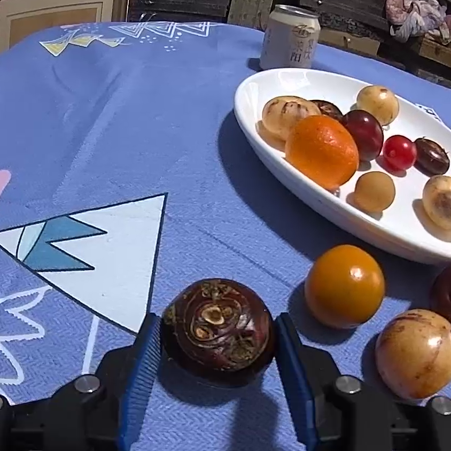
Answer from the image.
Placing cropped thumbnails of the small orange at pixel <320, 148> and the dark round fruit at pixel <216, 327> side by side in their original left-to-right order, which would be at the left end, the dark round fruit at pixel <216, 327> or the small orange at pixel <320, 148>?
The dark round fruit.
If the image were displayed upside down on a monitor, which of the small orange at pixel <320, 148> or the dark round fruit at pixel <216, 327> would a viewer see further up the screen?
The dark round fruit.
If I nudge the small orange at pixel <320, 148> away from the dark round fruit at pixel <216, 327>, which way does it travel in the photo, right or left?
Right.
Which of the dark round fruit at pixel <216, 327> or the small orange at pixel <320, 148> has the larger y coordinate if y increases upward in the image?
The small orange.
